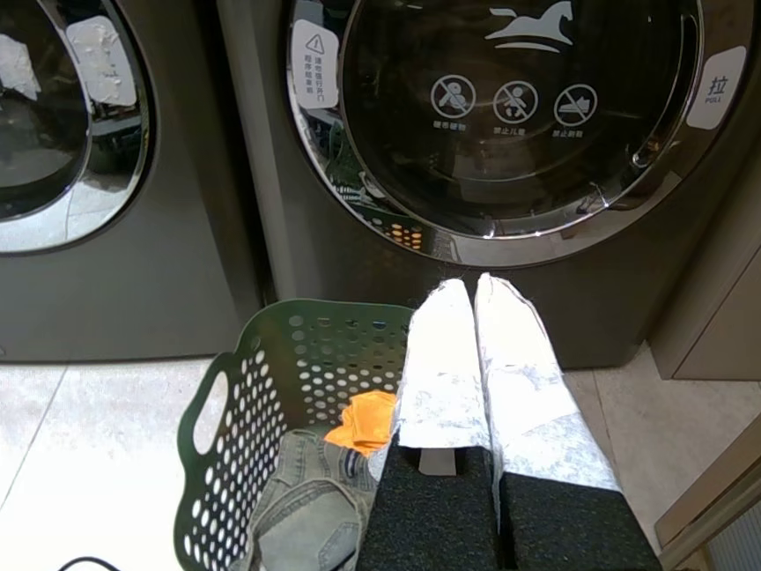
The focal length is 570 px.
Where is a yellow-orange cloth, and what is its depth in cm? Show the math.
Pixel: (365, 419)
Endpoints: (353, 450), (375, 390)
Size in the image = sqrt((375 - 353)**2 + (450 - 390)**2) = 64 px
True size ~ 9.6 cm
Distance from the camera = focal length * true size / size in the image = 570 * 9.6 / 64 = 85.5 cm
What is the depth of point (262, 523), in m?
0.747
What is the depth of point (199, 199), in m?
0.798
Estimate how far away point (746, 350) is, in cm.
103.4
